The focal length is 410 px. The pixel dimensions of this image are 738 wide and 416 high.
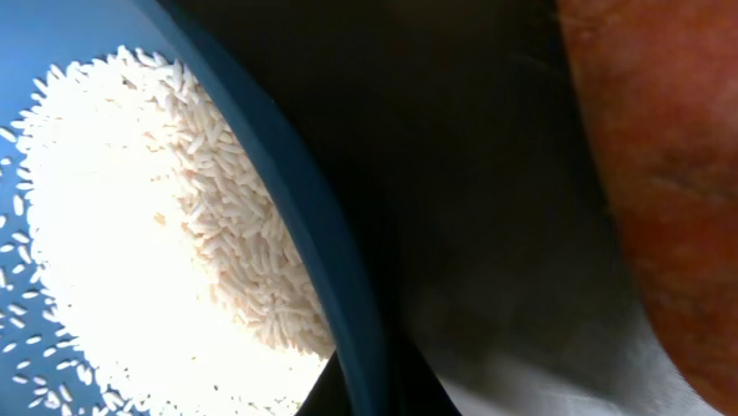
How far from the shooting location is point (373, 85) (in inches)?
3.30

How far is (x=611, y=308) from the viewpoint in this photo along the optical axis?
0.08 m

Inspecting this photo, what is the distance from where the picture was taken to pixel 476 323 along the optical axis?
0.09 metres

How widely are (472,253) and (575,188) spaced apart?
24 millimetres

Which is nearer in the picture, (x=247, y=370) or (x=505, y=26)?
(x=505, y=26)

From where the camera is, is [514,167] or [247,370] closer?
[514,167]

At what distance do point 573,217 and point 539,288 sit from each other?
0.02m

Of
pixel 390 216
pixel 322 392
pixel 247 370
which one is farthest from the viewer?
pixel 247 370

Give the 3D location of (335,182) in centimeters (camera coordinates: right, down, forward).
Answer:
(-0.8, -0.6, 9.2)

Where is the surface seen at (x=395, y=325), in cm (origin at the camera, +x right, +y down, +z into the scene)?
(0.6, 2.8, 9.6)

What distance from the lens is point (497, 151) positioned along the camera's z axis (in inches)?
3.08

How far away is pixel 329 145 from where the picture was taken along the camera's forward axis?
0.298 ft

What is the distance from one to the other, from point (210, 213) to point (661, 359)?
103mm

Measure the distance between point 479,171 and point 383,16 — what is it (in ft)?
0.12

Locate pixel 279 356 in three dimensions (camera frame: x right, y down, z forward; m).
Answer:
(-0.024, 0.039, 0.107)

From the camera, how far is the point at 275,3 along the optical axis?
87 millimetres

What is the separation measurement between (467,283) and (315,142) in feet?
0.15

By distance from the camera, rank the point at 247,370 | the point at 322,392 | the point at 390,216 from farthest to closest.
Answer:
the point at 247,370 → the point at 390,216 → the point at 322,392

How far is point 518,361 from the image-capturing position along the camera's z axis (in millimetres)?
87

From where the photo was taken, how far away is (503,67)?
7.4cm

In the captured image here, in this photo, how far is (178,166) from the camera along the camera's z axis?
0.10 metres

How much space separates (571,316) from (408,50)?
0.205 ft
